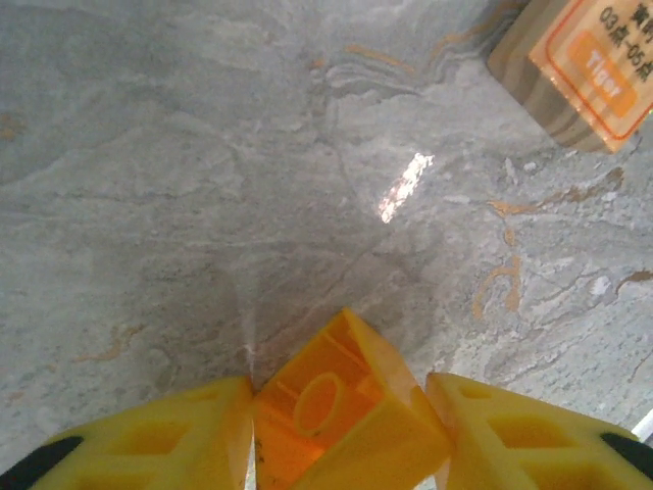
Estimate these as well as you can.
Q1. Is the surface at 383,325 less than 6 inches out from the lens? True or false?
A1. true

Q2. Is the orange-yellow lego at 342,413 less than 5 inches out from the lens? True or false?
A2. true

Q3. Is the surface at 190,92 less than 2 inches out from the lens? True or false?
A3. false

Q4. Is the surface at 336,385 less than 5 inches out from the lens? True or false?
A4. true

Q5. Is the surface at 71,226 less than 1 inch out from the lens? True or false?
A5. false

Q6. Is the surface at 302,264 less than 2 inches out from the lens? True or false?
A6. false

